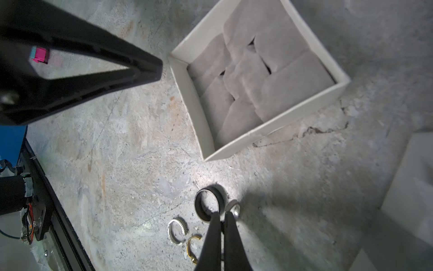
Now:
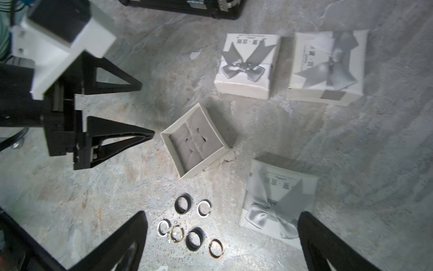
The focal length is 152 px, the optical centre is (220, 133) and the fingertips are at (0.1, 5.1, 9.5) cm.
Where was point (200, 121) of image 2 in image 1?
[260, 17]
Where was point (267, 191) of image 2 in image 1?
out of view
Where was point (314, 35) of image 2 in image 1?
out of view
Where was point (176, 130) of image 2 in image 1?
[202, 54]
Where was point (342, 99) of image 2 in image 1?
out of view
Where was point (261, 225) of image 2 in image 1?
out of view
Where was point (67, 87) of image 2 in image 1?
out of view
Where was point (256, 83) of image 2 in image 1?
out of view
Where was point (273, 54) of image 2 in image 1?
out of view
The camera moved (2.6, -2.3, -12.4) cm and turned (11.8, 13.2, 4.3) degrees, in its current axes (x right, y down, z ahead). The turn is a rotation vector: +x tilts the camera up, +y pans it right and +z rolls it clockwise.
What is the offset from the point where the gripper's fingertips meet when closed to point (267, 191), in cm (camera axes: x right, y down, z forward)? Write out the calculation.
Match in image 1: out of view, so can't triangulate
Depth by eye ~ 17.6 cm
Right of the camera ~ 5.5 cm
Down from the camera ~ 6.2 cm
From the fingertips = (right, down, depth) - fingertips = (5.5, 6.2, 17.6) - (0.1, 5.1, 9.5) = (5.4, 1.1, 8.1) cm
Is that point where the fingertips would close? no
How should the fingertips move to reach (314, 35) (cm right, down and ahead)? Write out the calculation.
Match in image 1: out of view, so can't triangulate
Depth by eye ~ 18.7 cm
Right of the camera ~ 11.6 cm
Down from the camera ~ -11.3 cm
From the fingertips = (right, down, depth) - fingertips = (11.6, -11.3, 18.7) - (0.1, 5.1, 9.5) = (11.5, -16.4, 9.2) cm
Is that point where the fingertips would close? no
